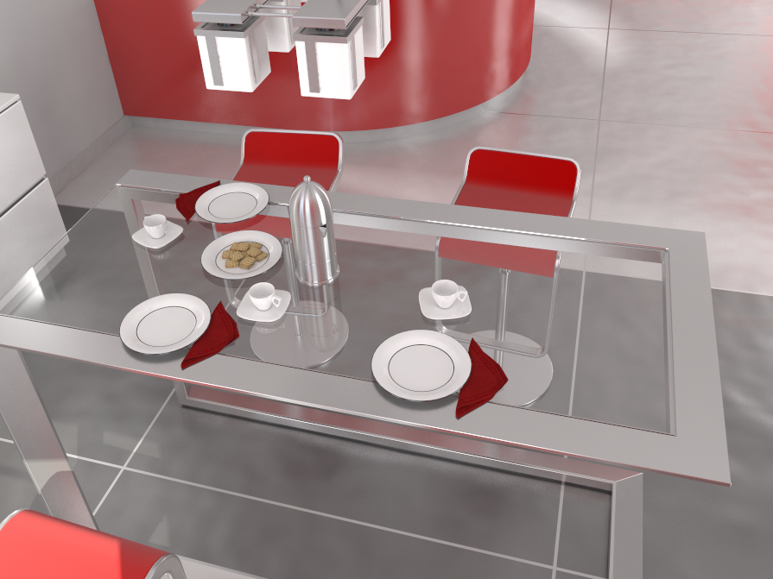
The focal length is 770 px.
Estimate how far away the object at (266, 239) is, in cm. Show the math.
Edge pixels: (201, 262), (281, 246)
Physical size ≈ 21.6 cm
Apparent size = √((281 - 201)² + (262 - 246)²) = 82 px
Depth = focal length × physical size / apparent size = 770 × 21.6 / 82 = 202.8 cm
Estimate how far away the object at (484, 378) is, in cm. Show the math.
Edge pixels: (474, 338), (456, 418)
Physical size ≈ 17.4 cm
Apparent size = √((474 - 456)² + (418 - 338)²) = 82 px
Depth = focal length × physical size / apparent size = 770 × 17.4 / 82 = 163.4 cm
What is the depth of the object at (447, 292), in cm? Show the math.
Edge pixels: (432, 294), (467, 294)
Physical size ≈ 8.2 cm
Apparent size = 467 - 432 = 35 px
Depth = focal length × physical size / apparent size = 770 × 8.2 / 35 = 180.4 cm
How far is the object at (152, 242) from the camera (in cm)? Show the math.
Edge pixels: (133, 239), (183, 228)
Physical size ≈ 14.3 cm
Apparent size = √((183 - 133)² + (239 - 228)²) = 51 px
Depth = focal length × physical size / apparent size = 770 × 14.3 / 51 = 215.9 cm
